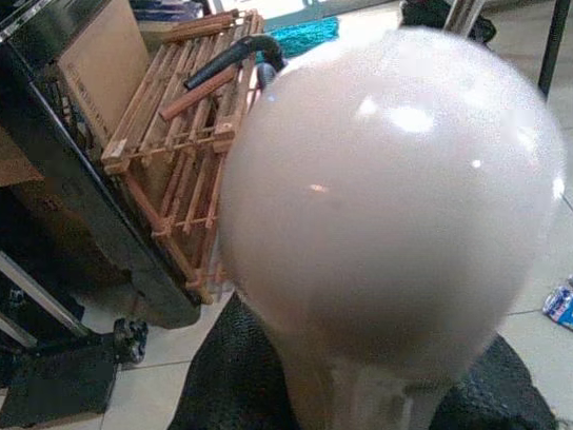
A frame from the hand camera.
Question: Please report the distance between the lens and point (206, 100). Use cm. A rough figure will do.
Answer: 81 cm.

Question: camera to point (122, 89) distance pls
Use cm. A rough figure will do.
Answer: 91 cm.

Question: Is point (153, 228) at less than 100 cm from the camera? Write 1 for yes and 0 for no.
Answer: 1

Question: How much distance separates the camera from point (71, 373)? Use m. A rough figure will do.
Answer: 0.92 m.

